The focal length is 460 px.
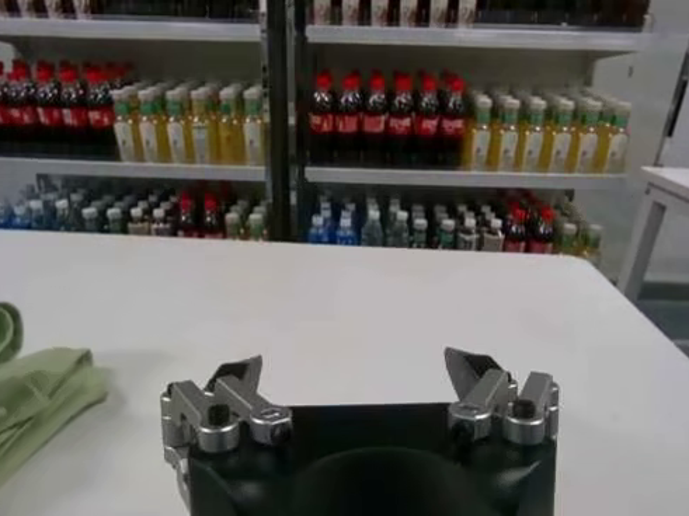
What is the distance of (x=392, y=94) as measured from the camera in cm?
125.8

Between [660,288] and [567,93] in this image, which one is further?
[660,288]

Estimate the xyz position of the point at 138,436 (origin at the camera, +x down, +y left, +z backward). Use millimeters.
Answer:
(121, 139, -308)

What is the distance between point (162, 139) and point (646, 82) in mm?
1295

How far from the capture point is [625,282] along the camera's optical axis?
3.892 feet

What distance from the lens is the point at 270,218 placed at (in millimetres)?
1255

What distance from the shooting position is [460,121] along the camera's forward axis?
1.24 meters

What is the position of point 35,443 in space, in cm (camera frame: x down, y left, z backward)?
(11.9, 19.8, -29.0)

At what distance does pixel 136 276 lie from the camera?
0.51 metres

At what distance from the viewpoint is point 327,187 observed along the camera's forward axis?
1.51m

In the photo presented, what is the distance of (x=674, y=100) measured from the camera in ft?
3.65

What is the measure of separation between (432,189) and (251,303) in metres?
1.15

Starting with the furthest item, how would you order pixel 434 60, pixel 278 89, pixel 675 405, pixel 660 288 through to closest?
pixel 660 288 > pixel 434 60 > pixel 278 89 > pixel 675 405

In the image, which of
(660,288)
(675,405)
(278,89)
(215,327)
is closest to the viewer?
(675,405)

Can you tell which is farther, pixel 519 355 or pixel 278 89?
pixel 278 89

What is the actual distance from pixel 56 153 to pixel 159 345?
3.877 ft

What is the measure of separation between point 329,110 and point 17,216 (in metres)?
0.98

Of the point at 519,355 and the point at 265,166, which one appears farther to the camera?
the point at 265,166

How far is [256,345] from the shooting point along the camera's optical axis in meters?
0.40

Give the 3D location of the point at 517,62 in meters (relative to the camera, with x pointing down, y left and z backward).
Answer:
(-0.613, -0.542, -1.460)

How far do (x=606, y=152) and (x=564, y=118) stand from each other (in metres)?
0.15

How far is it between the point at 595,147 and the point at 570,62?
394mm

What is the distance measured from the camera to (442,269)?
21.50 inches
